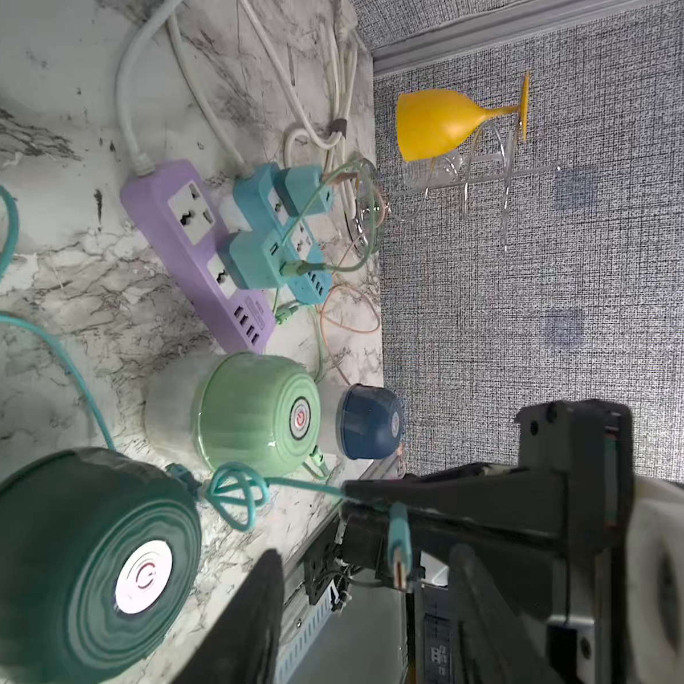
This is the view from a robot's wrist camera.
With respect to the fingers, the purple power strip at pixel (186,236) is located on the left.
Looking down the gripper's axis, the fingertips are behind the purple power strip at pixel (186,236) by 8.7 inches.
